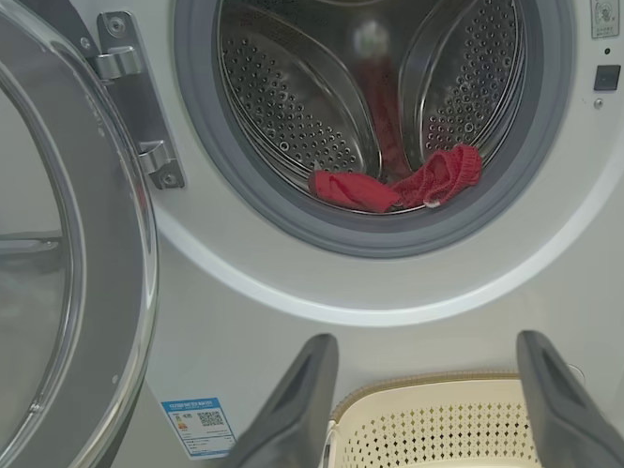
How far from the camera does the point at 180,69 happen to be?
1.384ft

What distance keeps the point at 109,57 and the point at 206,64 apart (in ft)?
0.234

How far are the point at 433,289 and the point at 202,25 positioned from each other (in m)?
0.318

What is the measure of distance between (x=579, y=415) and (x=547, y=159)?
404 mm

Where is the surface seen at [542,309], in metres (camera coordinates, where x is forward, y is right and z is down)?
(0.479, 0.262, 0.085)

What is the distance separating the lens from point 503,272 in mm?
464

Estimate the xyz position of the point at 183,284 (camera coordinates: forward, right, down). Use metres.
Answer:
(0.504, -0.127, 0.054)

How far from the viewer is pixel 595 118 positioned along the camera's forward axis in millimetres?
388

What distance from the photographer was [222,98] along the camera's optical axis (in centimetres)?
43.8

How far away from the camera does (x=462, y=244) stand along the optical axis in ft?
1.530

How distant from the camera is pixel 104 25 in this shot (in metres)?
0.393

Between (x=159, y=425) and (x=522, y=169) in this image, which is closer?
(x=522, y=169)

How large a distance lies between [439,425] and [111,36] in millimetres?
510

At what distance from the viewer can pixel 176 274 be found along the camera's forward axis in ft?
1.637

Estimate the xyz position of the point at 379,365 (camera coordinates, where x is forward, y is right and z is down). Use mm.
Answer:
(527, 78, 155)

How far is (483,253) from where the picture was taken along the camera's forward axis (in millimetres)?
464

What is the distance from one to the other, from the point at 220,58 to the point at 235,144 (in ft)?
0.231

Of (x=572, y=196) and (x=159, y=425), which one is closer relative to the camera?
(x=572, y=196)

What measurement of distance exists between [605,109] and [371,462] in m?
0.467

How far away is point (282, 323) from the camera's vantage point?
52.1 centimetres
